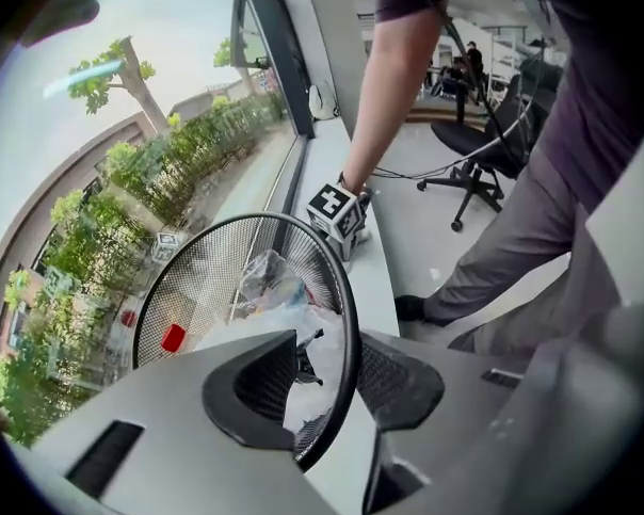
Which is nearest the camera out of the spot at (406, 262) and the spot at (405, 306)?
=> The spot at (405, 306).
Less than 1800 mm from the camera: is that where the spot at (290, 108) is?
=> Yes.
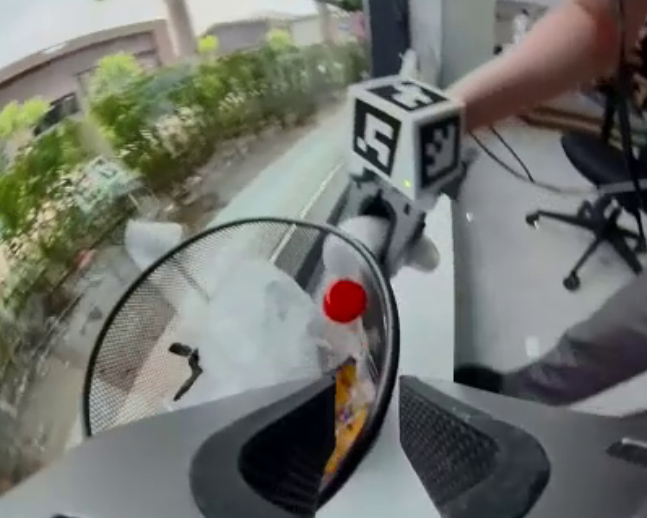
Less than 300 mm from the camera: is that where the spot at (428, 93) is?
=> Yes.
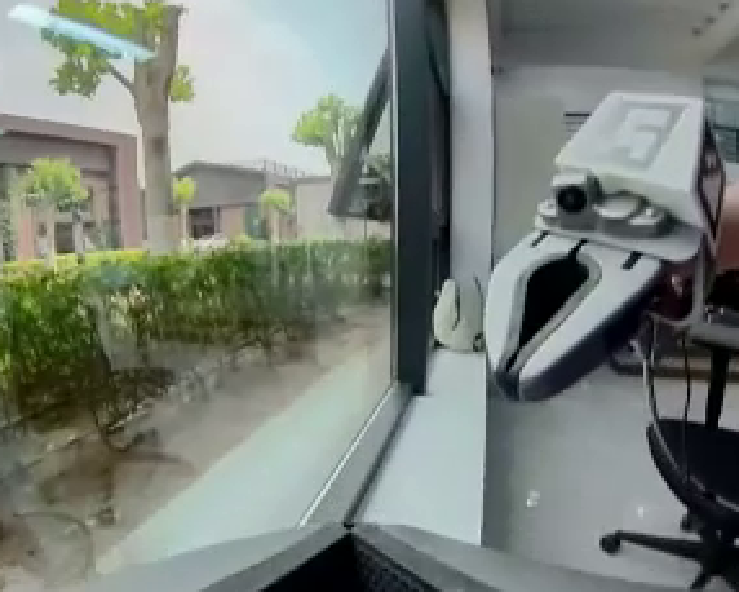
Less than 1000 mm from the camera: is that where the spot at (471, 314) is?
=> No.
